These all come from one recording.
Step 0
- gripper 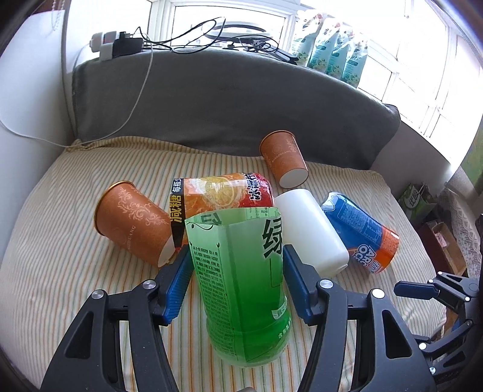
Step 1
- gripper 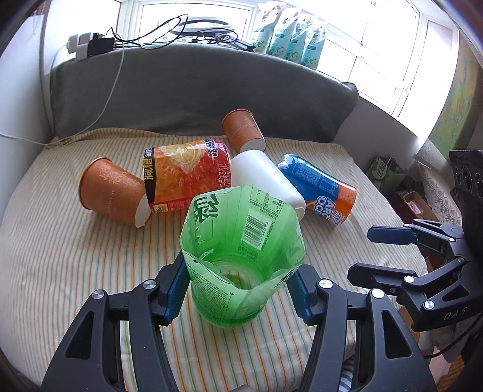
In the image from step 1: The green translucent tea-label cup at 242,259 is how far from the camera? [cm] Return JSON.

{"estimate_cm": 13.1}

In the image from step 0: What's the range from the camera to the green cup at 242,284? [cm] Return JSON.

{"estimate_cm": 8.9}

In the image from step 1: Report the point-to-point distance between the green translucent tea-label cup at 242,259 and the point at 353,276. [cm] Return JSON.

{"estimate_cm": 8.4}

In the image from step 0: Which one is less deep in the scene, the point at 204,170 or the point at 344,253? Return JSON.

{"estimate": "point at 344,253"}

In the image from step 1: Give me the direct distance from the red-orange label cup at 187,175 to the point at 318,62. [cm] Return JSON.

{"estimate_cm": 61.0}

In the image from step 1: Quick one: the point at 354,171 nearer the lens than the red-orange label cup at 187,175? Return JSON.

{"estimate": false}

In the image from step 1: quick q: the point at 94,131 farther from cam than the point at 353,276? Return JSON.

{"estimate": true}

